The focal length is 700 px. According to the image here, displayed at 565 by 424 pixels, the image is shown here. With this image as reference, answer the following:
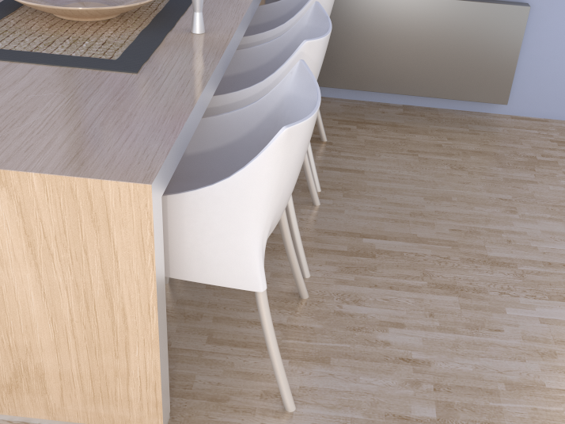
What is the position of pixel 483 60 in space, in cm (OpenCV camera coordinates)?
(100, -75, 345)

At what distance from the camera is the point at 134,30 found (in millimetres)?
2182

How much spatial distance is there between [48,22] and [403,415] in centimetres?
157

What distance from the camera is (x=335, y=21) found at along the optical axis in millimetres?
3437

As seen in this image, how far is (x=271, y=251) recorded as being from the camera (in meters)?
2.47

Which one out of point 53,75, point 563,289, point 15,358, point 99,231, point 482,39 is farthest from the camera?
point 482,39

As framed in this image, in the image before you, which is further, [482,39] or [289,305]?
[482,39]

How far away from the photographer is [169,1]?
2.48 m

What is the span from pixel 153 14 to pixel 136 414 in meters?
1.30

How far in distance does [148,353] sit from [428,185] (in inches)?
66.3

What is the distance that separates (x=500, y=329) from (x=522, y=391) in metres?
0.26

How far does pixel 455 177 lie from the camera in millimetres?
3029

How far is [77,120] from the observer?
5.27 feet

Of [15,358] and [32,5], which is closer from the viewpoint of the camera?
[15,358]

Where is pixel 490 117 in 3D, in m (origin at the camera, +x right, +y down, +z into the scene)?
(1.08, -0.49, 3.62)

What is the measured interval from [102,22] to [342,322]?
3.94ft

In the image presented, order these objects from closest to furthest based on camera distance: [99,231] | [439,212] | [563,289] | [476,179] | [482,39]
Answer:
[99,231] < [563,289] < [439,212] < [476,179] < [482,39]

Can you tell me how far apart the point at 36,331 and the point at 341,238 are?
1.24 meters

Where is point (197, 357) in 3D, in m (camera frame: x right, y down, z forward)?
(-0.24, 0.41, 2.00)

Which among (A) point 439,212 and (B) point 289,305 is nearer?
(B) point 289,305

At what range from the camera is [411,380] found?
6.43ft

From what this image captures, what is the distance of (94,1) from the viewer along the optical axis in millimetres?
2377

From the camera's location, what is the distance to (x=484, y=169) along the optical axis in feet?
10.2
